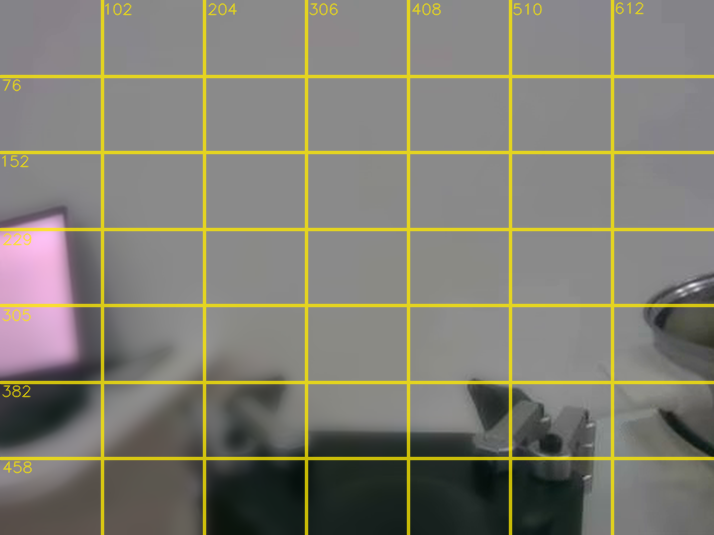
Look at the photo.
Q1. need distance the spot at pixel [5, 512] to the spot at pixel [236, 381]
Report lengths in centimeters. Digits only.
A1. 48.8

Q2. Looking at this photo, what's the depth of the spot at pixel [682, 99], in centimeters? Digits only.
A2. 58.2

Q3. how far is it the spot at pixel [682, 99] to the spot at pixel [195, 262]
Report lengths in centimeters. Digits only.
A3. 67.9

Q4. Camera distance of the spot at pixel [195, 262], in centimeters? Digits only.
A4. 70.0

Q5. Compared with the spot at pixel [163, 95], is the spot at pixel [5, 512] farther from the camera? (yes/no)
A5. Yes

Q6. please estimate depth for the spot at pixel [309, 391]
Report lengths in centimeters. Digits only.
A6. 70.5

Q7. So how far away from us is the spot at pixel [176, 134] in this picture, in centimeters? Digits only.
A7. 67.7

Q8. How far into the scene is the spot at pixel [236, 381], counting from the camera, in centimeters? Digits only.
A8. 71.7

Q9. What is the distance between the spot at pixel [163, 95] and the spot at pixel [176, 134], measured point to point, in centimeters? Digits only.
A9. 5.7

